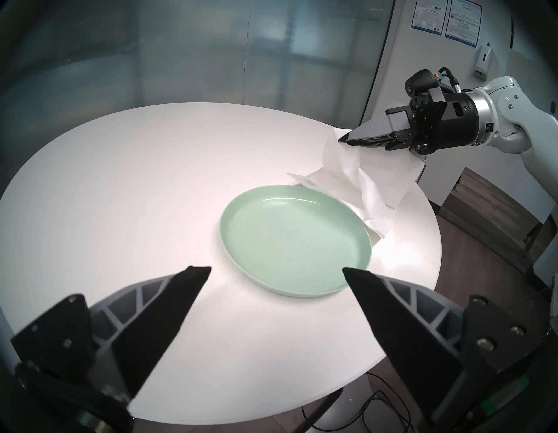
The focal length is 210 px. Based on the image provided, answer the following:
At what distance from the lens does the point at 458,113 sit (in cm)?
21.2

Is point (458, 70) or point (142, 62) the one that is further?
point (458, 70)

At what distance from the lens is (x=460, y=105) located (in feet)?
0.684

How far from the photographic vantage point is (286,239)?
264 mm

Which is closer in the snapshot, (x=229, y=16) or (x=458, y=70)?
(x=229, y=16)

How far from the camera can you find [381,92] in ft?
6.031

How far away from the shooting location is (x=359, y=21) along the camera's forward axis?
121.6 cm

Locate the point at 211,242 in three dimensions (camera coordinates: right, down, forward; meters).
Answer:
(-0.079, 0.030, 0.251)

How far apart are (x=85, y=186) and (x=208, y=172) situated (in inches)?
8.04

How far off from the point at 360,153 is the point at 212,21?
2.900 ft

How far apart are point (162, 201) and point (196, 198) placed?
0.050m

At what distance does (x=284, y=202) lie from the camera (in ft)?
1.035

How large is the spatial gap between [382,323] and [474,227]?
2.737 m

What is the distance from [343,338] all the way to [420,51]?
7.555 feet

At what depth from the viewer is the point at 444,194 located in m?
1.827

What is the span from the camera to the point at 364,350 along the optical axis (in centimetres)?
17.6

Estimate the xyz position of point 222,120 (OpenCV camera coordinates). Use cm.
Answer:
(-16.6, -29.0, 61.6)

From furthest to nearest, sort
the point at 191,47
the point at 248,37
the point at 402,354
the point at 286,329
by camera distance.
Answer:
the point at 248,37, the point at 191,47, the point at 286,329, the point at 402,354

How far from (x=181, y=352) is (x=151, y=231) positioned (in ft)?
0.500

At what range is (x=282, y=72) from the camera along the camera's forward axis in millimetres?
1059

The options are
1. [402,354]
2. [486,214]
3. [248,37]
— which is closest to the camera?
[402,354]

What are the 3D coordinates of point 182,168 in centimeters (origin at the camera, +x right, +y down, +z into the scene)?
(-17.3, -8.8, 37.1)

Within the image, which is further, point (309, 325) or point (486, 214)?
point (486, 214)
